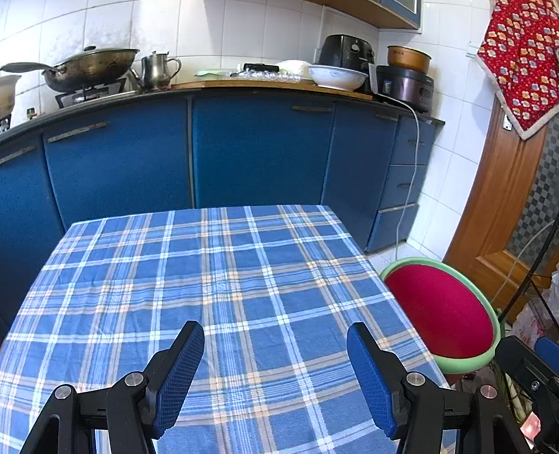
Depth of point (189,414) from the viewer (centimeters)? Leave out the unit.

18.5

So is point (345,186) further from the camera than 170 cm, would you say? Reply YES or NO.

NO.

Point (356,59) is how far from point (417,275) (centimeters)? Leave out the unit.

95.5

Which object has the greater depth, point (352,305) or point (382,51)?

point (382,51)

